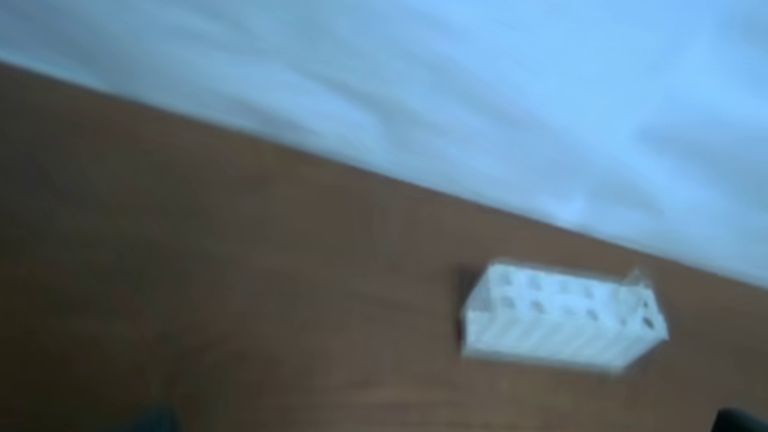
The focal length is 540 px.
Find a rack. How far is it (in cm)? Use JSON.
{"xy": [565, 316], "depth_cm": 50.3}
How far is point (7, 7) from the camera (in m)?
0.538
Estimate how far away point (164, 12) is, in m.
0.521
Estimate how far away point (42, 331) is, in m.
0.440
